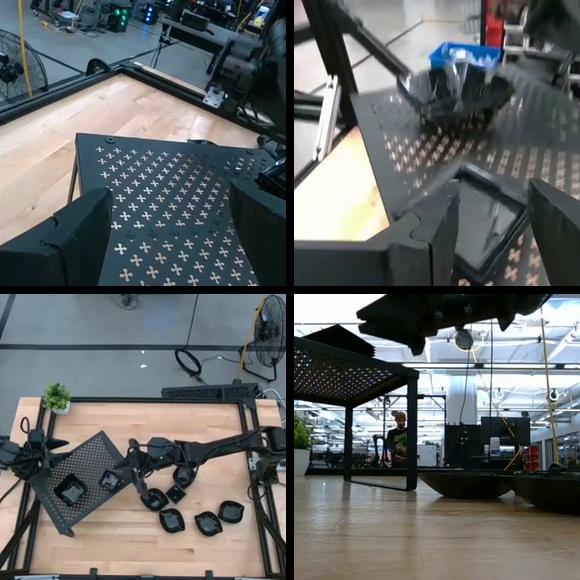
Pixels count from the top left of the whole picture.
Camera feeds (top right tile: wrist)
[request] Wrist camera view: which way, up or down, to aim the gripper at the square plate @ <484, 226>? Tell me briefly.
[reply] Down, as the camera sees it.
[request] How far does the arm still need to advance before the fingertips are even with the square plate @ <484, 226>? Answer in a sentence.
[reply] It's 3.9 cm.
